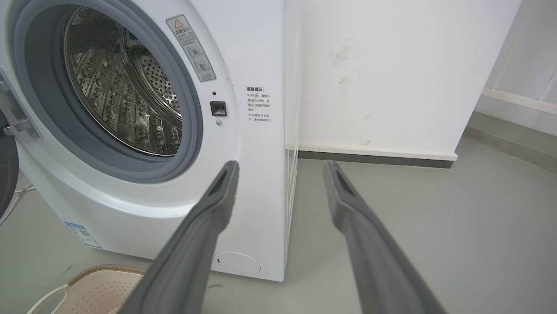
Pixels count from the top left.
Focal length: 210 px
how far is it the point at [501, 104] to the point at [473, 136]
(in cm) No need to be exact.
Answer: Approx. 26 centimeters
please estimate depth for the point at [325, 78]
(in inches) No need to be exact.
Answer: Approx. 33 inches
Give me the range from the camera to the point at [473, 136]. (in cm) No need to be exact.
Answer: Approx. 112 centimeters
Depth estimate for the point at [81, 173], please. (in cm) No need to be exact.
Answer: Approx. 46 centimeters
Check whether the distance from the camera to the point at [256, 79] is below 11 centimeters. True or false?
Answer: False
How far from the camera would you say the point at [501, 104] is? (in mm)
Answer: Approx. 1129 millimeters
